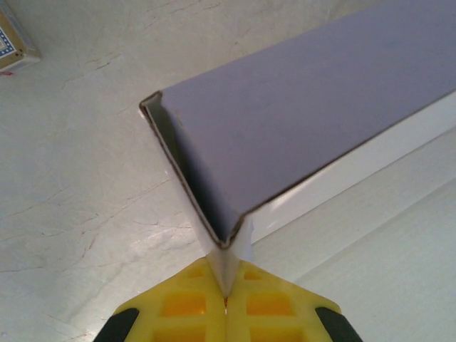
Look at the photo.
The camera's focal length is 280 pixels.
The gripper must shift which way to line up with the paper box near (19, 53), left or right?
left
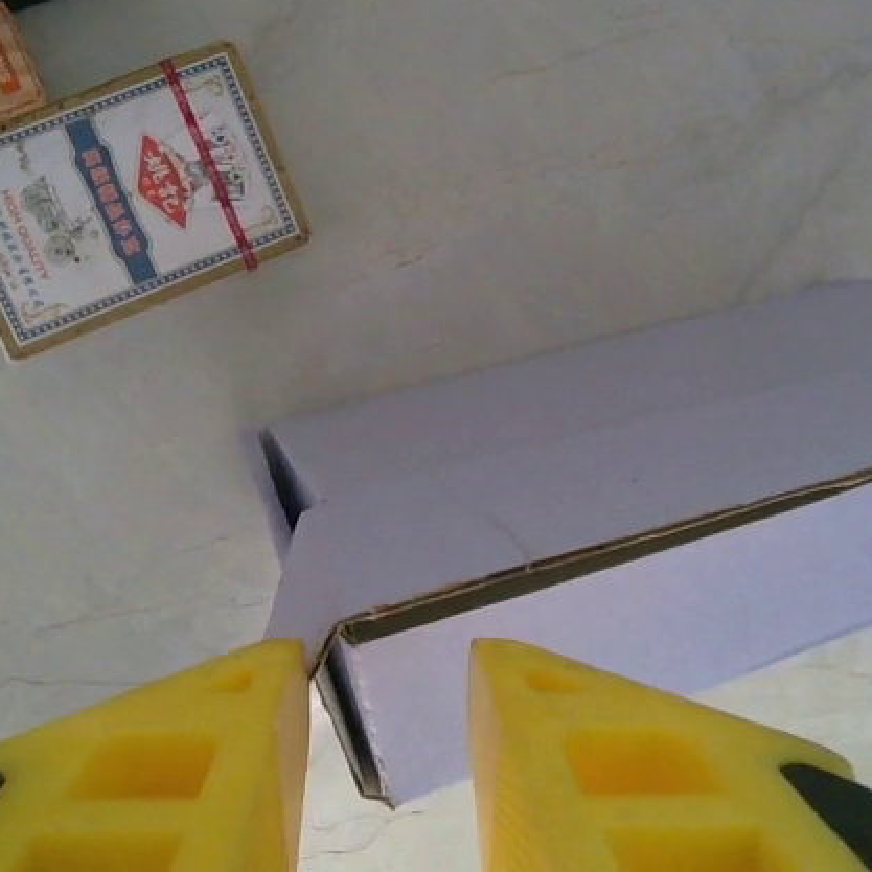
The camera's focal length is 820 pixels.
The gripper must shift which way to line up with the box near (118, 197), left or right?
left
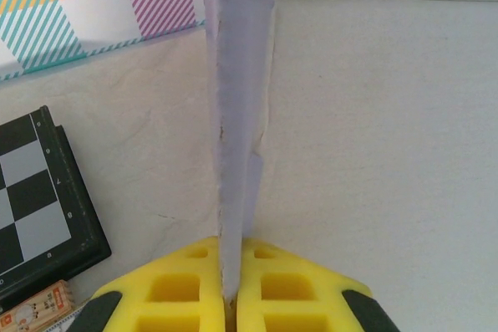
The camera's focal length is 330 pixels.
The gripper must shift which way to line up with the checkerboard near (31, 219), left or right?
left
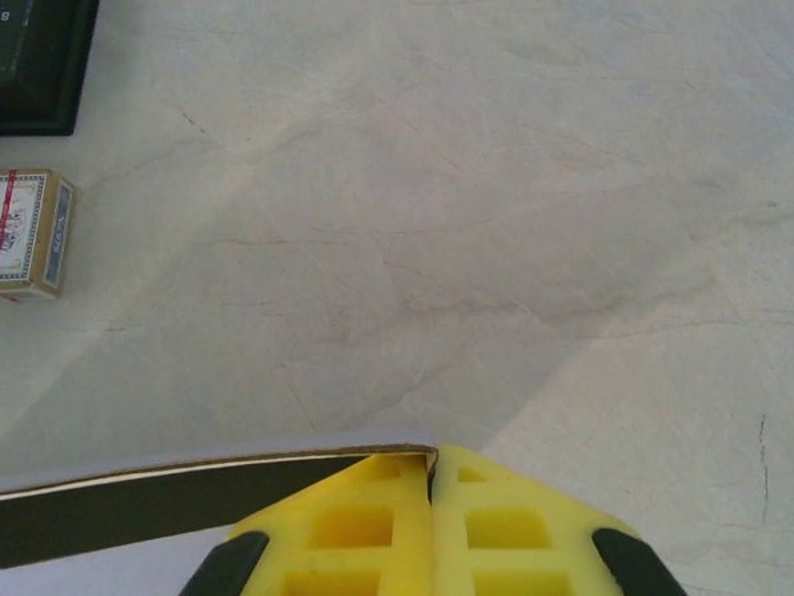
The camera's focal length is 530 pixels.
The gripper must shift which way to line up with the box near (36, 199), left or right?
left
